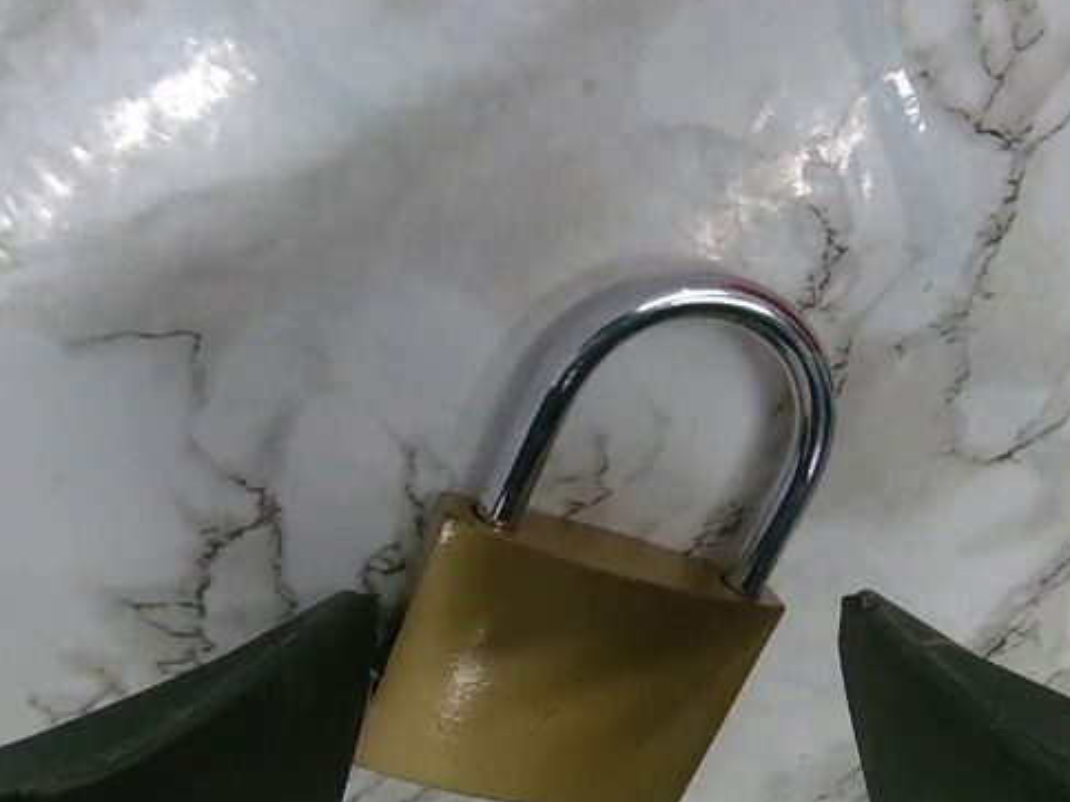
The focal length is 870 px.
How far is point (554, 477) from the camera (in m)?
0.152
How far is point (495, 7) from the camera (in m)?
0.118
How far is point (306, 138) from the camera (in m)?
0.119
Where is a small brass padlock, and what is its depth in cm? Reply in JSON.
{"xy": [570, 665], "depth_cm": 14.7}
